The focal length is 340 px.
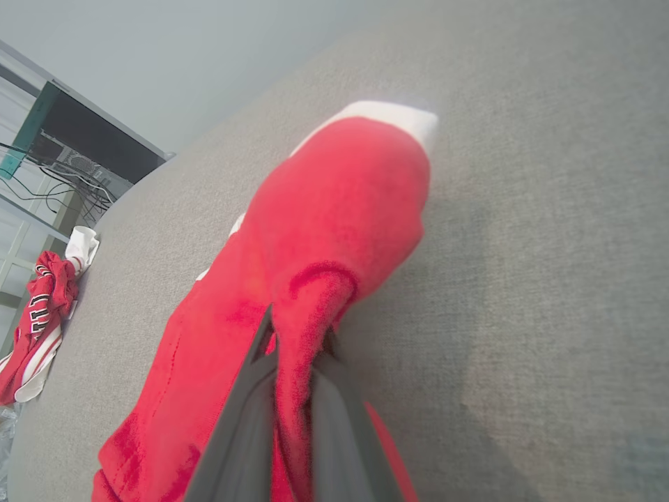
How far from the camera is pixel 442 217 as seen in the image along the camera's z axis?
0.156 metres

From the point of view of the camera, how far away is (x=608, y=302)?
11.2 centimetres

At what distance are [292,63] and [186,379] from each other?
24.26 inches

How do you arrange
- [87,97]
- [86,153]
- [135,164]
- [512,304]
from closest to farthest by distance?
[512,304]
[87,97]
[86,153]
[135,164]

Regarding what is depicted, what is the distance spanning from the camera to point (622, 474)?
0.093 metres

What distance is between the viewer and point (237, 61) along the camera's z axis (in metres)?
0.619

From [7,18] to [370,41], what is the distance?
2.303ft

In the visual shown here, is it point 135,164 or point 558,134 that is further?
point 135,164

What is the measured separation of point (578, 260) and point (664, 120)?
0.183 feet

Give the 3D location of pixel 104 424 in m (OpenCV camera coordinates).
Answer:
(-0.186, 0.141, 0.248)

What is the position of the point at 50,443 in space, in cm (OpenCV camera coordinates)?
(-29.2, 19.8, 30.2)

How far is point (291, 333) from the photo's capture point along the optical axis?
72mm

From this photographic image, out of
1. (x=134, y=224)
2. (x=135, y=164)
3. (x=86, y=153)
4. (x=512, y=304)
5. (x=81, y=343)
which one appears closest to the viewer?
(x=512, y=304)

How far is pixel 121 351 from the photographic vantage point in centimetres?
27.2

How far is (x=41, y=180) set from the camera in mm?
1960

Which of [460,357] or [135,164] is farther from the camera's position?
[135,164]

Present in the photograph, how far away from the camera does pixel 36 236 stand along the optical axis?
2016 mm

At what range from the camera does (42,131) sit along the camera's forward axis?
117.0cm

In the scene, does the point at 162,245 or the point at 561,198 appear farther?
the point at 162,245

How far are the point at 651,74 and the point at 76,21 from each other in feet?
2.505

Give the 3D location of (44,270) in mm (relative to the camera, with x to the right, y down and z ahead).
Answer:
(-370, 24, 394)

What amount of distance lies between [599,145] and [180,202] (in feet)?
1.040

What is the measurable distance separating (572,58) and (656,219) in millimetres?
83
